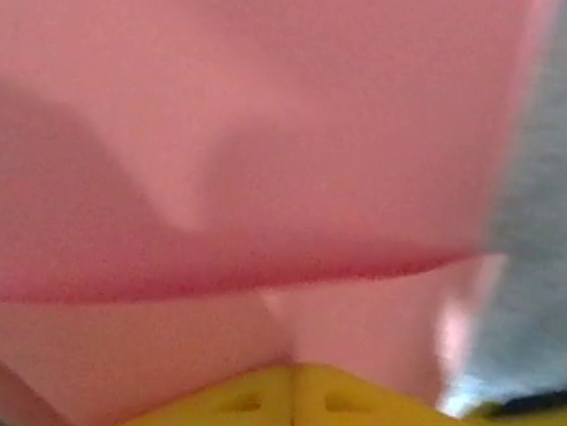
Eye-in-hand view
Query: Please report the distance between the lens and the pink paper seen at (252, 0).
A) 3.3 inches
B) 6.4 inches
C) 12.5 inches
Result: A
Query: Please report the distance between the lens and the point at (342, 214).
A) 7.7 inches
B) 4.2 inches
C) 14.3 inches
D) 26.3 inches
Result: B
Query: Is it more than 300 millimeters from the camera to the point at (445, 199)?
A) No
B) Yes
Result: A
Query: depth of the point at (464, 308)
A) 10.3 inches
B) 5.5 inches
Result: B
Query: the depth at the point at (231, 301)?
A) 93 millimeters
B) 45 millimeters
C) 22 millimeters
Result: A
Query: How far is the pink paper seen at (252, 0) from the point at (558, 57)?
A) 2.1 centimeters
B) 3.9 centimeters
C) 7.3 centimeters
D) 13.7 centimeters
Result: C
